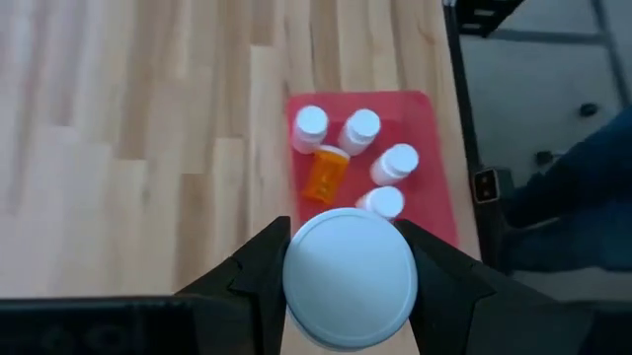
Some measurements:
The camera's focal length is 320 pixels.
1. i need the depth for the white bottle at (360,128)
Roughly 38.0 centimetres.
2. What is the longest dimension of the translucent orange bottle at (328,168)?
Roughly 7.0 centimetres.
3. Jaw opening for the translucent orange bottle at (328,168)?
Roughly 4.3 centimetres.
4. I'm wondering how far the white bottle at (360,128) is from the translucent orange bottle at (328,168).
Roughly 6.4 centimetres.
